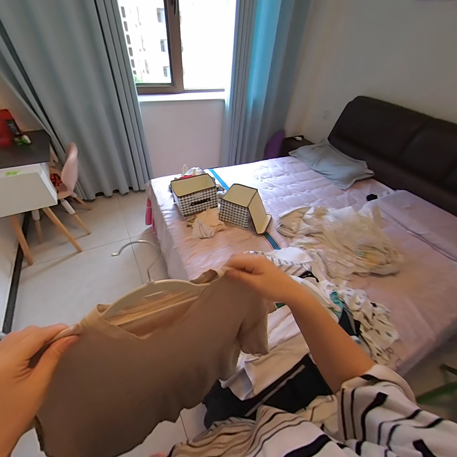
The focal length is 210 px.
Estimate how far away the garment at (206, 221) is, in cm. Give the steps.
Edge pixels: (191, 236), (224, 223)
Real span ~ 22.5 cm
Span in the image = sqrt((224 - 191)**2 + (236 - 223)**2) = 35 px
Distance from the camera = focal length * real span / span in the image = 210 * 22.5 / 35 = 135.0 cm
